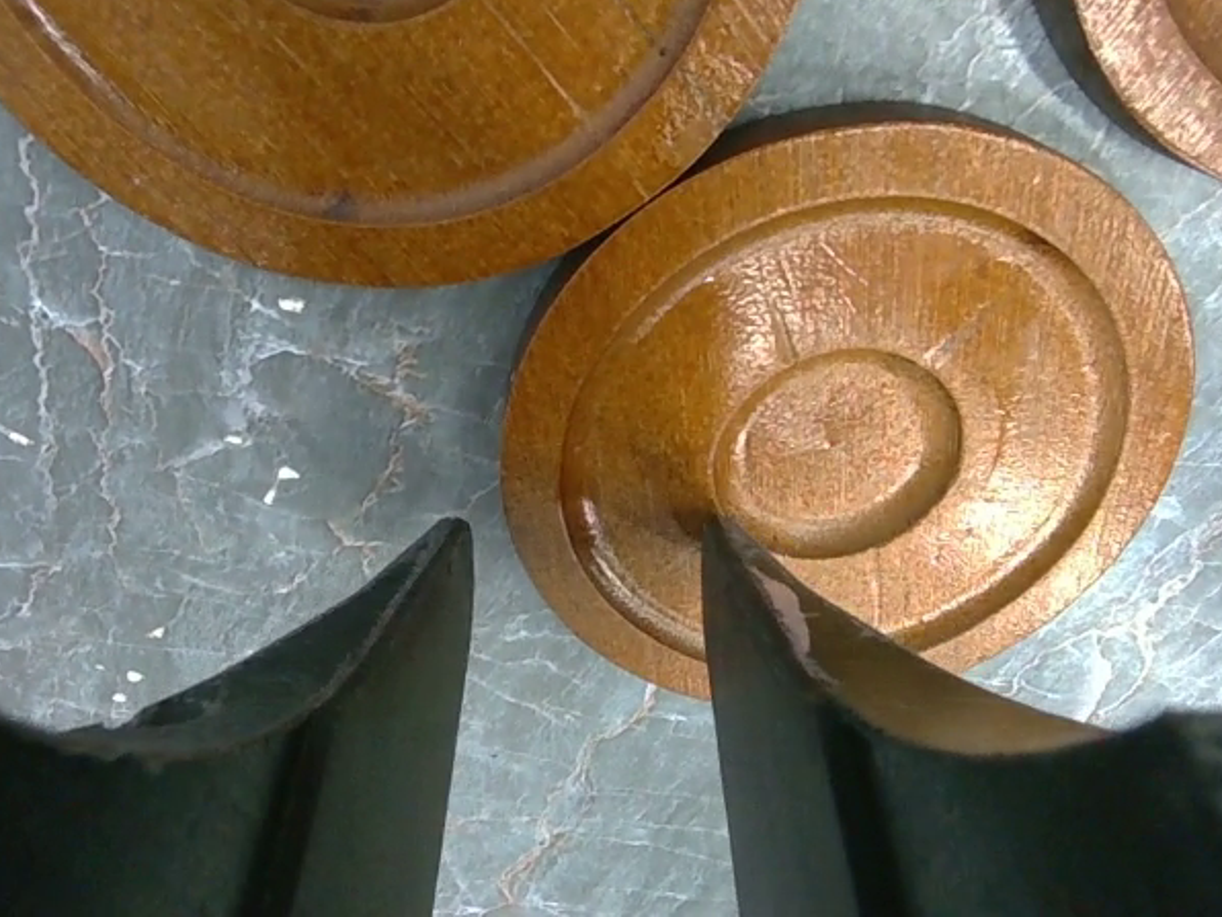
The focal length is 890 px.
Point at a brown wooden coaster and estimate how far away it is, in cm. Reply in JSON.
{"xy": [860, 347], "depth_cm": 13.3}
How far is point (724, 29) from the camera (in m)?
0.107
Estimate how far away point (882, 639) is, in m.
0.094
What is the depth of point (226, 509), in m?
0.154
